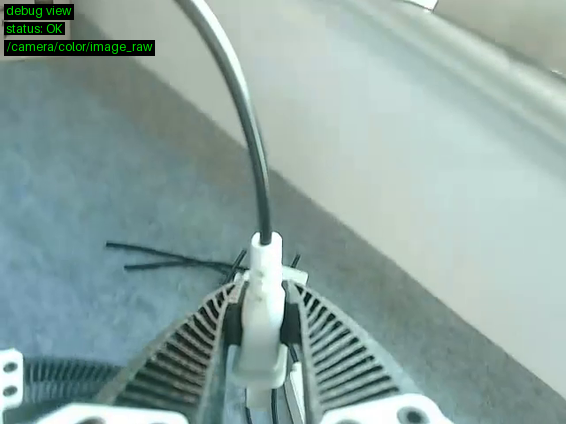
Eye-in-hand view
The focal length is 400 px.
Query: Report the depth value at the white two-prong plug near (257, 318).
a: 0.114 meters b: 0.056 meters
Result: a: 0.114 meters
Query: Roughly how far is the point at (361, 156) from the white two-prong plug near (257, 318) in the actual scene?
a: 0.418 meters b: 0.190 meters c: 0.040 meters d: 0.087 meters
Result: a: 0.418 meters
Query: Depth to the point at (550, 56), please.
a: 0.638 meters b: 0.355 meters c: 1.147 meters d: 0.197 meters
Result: b: 0.355 meters
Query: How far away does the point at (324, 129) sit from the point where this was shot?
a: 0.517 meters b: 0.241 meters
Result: a: 0.517 meters
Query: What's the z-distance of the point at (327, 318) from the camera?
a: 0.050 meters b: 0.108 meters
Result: b: 0.108 meters
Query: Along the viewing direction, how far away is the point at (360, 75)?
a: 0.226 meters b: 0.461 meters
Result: b: 0.461 meters
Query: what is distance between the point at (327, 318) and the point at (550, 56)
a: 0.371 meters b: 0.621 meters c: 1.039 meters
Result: a: 0.371 meters
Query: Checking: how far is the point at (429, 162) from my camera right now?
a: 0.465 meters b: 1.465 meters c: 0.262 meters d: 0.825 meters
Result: a: 0.465 meters
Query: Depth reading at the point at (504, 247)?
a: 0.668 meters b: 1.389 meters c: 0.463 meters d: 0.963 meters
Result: c: 0.463 meters
